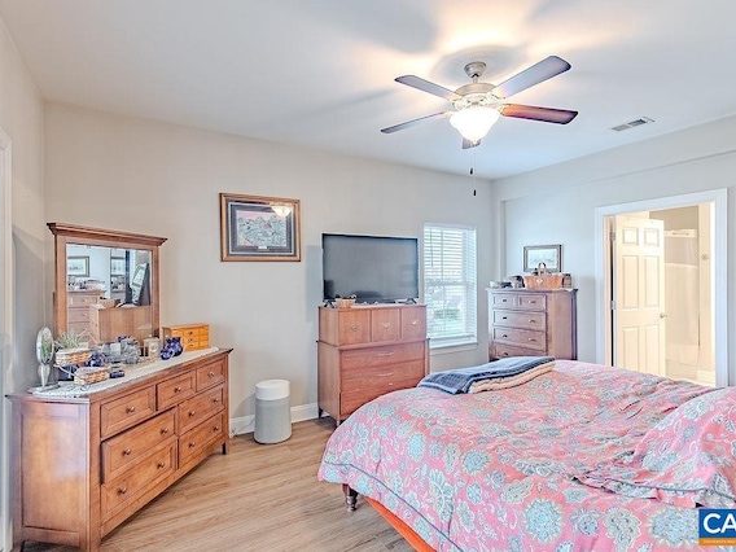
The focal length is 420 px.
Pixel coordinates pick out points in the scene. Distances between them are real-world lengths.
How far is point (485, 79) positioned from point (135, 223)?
2.87 metres

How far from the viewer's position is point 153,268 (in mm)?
3260

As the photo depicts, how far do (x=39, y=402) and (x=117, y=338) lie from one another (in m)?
0.78

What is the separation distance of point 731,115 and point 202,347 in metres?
4.62

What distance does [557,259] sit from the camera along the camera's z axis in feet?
15.9

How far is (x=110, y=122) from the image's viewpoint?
3290mm

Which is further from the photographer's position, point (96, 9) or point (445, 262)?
point (445, 262)

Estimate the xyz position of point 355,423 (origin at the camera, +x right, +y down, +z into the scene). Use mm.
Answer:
(-68, 834, 2362)

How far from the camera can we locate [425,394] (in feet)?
7.82

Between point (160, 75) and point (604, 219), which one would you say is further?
point (604, 219)

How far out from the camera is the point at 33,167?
2.78m

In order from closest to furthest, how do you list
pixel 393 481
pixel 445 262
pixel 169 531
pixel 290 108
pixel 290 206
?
pixel 393 481, pixel 169 531, pixel 290 108, pixel 290 206, pixel 445 262

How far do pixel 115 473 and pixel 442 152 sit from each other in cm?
374

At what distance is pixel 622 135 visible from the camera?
3787 mm

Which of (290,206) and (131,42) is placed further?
(290,206)

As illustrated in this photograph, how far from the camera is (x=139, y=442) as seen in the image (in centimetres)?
245

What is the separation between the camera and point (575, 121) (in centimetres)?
344

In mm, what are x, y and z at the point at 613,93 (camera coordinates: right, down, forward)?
(1729, -1280, 2908)

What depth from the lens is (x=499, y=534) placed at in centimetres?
141

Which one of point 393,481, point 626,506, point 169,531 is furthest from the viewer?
point 169,531

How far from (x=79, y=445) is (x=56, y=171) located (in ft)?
6.75

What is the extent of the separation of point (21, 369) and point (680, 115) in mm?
4976

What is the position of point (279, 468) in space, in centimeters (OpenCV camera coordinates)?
(-66, 143, 311)
